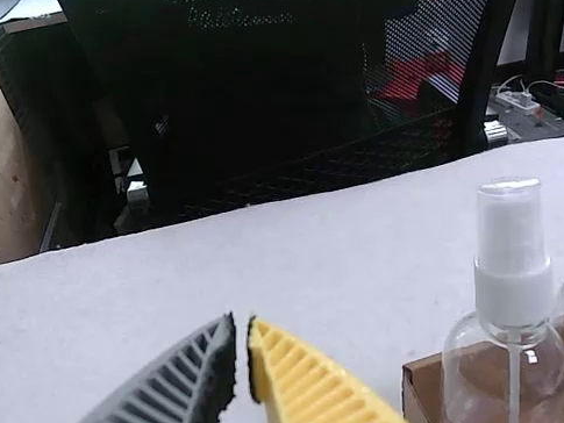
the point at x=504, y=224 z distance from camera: 15.5 cm
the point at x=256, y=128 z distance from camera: 58.3 cm
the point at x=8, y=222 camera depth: 99.1 cm
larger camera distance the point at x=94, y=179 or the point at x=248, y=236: The point at x=94, y=179
